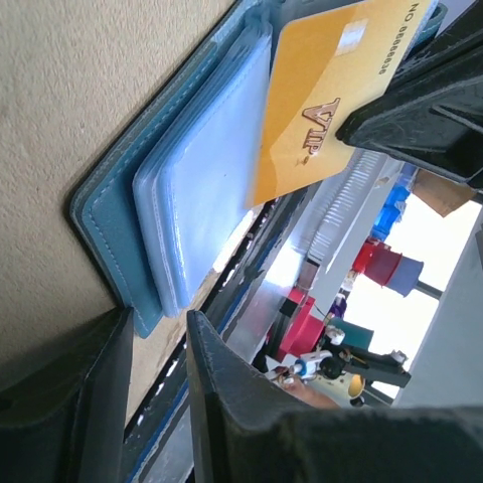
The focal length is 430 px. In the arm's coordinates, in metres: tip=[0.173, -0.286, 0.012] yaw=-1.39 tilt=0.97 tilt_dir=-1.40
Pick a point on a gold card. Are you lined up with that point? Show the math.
Gold card: at (343, 45)
Spot straight below the gripper: (144, 309)
Gap right in the picture ≈ 0.077 m
Gap up in the picture ≈ 0.069 m
Picture right, in the arm's axes = (cos(yaw), sin(yaw)) = (cos(-1.39), sin(-1.39)) = (0.180, -0.984)
Picture up, in the arm's axes = (-sin(yaw), cos(yaw)) = (0.984, 0.180)
Move = gap right * picture right + gap up * picture up = 0.077 * (0.180, -0.984) + 0.069 * (0.984, 0.180) = (0.082, -0.063) m
Goal = tip + move = (0.173, -0.286) + (0.082, -0.063) = (0.255, -0.349) m
Length of the move = sqrt(0.082^2 + (-0.063)^2) = 0.103 m
Lined up (within 0.02 m)? 0.103 >= 0.02, so no
